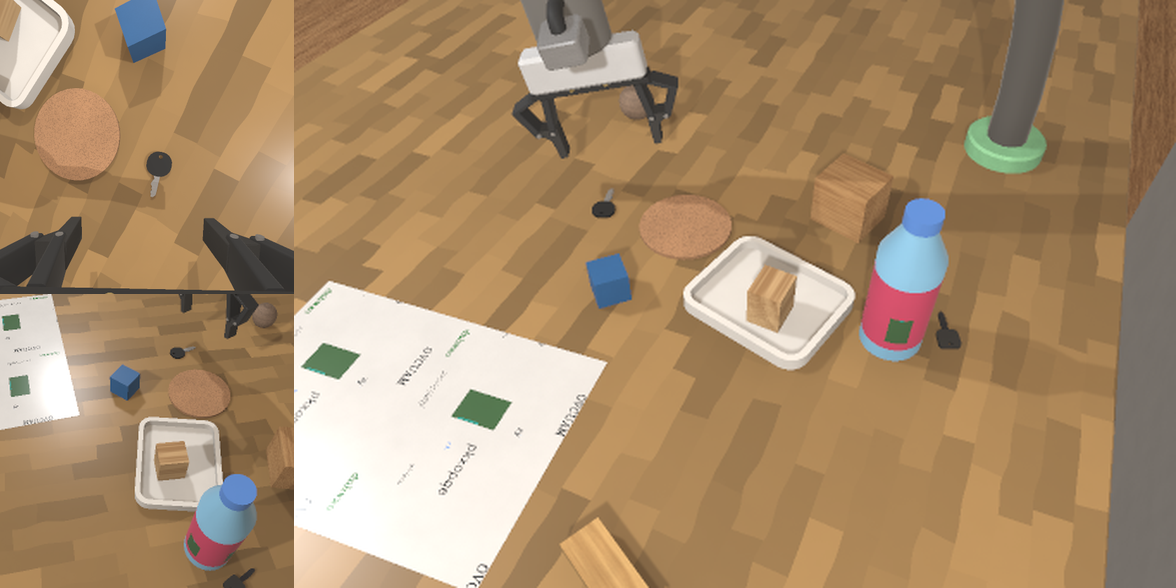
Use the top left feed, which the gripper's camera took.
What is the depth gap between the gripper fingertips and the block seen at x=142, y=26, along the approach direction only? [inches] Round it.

Ignoring sideways offset, the block seen at x=142, y=26 is ahead of the fingertips along the gripper's pointing direction by 1 in.

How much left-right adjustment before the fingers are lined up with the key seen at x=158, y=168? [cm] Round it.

To be in line with the key seen at x=158, y=168, the fingertips should slide 2 cm right.

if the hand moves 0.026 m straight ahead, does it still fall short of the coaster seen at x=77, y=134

Yes

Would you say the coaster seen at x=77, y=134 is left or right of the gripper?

With respect to the fingers, the coaster seen at x=77, y=134 is located on the left.

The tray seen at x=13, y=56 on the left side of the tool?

Yes

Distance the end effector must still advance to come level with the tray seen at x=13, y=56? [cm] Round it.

Depth-wise, along the approach, the tray seen at x=13, y=56 lies in front of the fingers by 8 cm.

